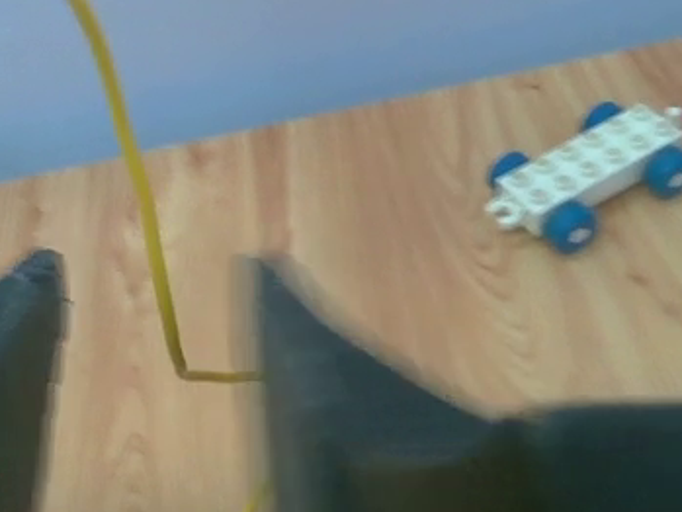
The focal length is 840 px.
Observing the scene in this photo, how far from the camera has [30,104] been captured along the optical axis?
0.598 meters

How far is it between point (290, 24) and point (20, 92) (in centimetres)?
20.7

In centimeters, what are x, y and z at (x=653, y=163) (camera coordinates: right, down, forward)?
(16.4, -5.1, 48.2)

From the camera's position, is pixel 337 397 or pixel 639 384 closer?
pixel 337 397

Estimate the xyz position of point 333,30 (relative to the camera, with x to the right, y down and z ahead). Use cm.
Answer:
(-0.6, -15.7, 58.0)

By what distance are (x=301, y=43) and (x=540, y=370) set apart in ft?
0.912

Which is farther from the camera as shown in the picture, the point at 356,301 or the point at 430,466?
the point at 356,301

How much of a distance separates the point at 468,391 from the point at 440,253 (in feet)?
0.287

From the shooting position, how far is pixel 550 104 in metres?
0.554

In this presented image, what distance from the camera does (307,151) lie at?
1.838 feet

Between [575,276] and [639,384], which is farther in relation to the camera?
[575,276]

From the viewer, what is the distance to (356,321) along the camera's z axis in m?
0.471

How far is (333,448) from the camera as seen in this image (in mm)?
67

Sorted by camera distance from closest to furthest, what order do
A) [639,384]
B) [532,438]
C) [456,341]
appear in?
[532,438], [639,384], [456,341]

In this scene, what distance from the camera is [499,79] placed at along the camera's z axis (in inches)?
22.63

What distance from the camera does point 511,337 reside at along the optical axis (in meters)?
0.452

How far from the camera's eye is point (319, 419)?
7.8 centimetres

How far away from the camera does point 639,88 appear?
54.9cm

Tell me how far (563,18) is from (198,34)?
25.2 cm

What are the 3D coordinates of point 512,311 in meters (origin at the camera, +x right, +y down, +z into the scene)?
(0.086, 0.027, 0.462)

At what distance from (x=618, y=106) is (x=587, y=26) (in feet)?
0.410

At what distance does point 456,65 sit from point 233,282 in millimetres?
242

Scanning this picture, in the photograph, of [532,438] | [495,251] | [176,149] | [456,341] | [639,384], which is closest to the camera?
[532,438]
